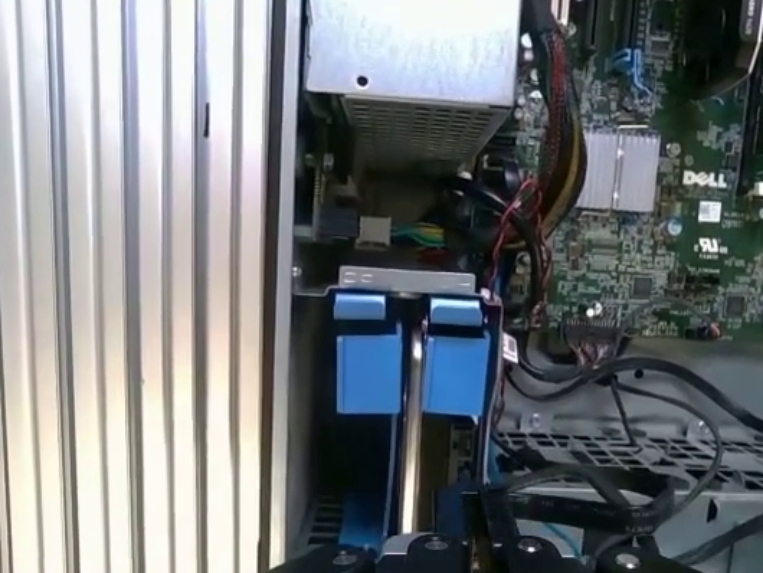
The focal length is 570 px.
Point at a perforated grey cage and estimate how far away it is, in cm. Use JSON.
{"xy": [416, 58], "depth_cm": 16.8}
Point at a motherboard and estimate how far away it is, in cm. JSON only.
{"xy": [710, 216], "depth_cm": 32.5}
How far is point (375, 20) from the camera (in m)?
0.166
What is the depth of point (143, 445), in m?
0.342
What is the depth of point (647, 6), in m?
0.308
